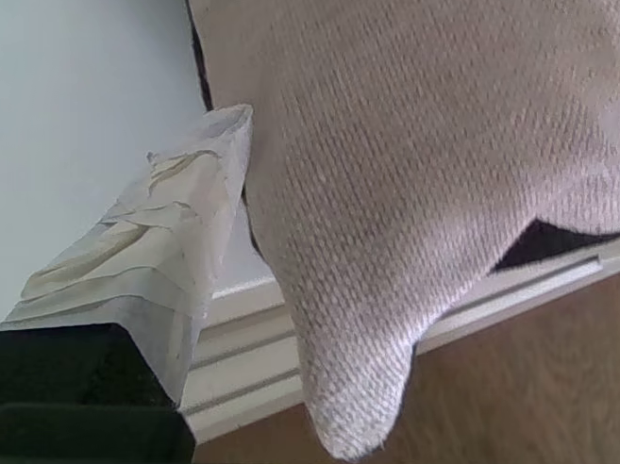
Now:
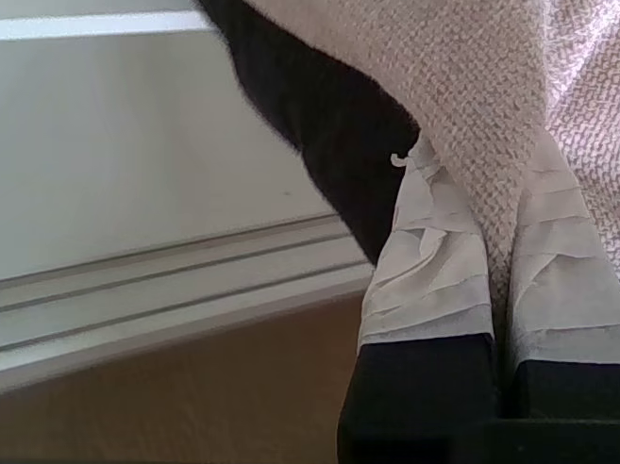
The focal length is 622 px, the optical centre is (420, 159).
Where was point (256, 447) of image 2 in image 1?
out of view
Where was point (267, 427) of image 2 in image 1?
out of view
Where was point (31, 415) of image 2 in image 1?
out of view
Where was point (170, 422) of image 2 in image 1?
out of view
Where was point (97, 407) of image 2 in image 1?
out of view
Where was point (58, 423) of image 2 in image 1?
out of view
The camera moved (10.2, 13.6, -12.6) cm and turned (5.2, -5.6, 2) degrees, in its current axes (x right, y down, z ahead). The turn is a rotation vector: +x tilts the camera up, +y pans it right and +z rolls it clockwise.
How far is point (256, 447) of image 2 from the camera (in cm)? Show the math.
Same point in image 1: out of view, so can't triangulate
Estimated depth ≈ 74.1 cm
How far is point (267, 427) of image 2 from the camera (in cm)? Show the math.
Same point in image 1: out of view, so can't triangulate
Estimated depth ≈ 75.7 cm
